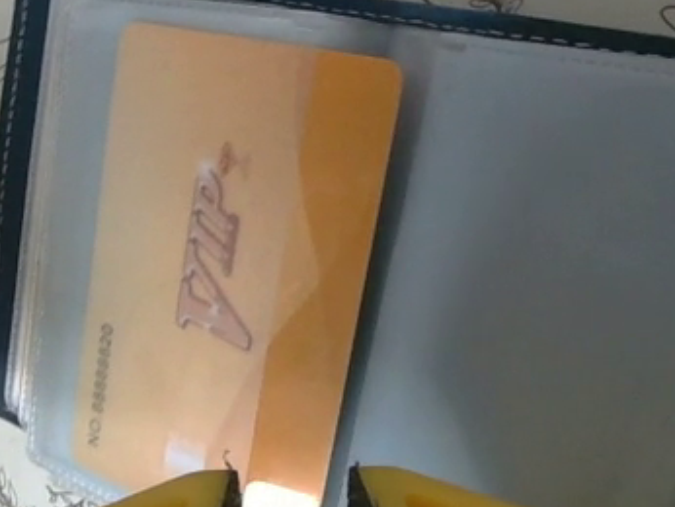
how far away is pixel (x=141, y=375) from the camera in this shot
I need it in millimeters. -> Pixel (x=141, y=375) sits about 139 millimeters away.
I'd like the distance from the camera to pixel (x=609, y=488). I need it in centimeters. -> Estimated at 10.0 centimeters.
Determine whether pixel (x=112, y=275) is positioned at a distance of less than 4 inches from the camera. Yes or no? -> No.
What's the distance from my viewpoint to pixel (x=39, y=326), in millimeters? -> Roughly 154 millimeters.
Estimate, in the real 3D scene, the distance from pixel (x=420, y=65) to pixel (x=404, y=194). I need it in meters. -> Straight line: 0.019 meters.
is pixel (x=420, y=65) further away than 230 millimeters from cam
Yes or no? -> No.
